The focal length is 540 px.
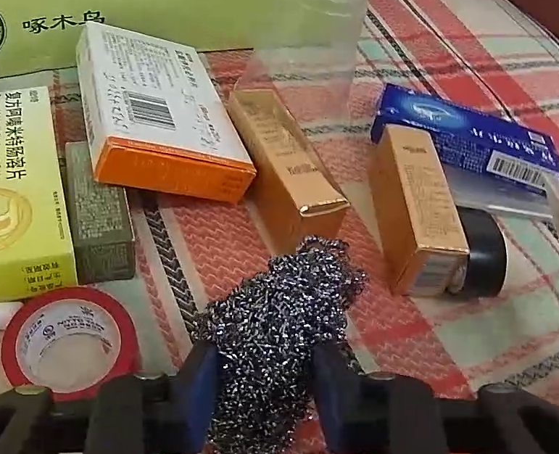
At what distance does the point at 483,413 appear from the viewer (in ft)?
0.299

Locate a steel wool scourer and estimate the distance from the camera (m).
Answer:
(284,311), 0.157 m

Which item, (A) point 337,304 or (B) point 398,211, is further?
(B) point 398,211

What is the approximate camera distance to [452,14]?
438mm

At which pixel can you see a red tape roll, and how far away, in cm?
[66, 344], 18.3 cm

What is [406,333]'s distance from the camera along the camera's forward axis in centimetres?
21.3

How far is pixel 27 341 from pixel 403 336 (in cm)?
14.4

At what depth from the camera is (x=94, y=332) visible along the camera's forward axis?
0.186m

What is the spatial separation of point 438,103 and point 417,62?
0.286 feet

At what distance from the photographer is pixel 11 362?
0.521 ft

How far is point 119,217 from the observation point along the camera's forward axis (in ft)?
0.644

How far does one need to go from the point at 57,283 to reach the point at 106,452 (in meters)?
0.120

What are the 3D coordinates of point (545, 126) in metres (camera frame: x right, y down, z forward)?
(0.194, -0.073, 0.355)

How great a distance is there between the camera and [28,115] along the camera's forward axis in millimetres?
227

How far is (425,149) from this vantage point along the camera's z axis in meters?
0.252

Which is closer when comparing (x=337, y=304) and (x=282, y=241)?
(x=337, y=304)

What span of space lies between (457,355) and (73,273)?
0.154 metres

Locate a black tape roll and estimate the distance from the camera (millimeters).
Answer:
[482, 254], 215 millimeters

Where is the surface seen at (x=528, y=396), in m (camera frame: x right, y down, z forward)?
(0.048, 0.032, 0.092)

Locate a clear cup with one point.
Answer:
(309,36)
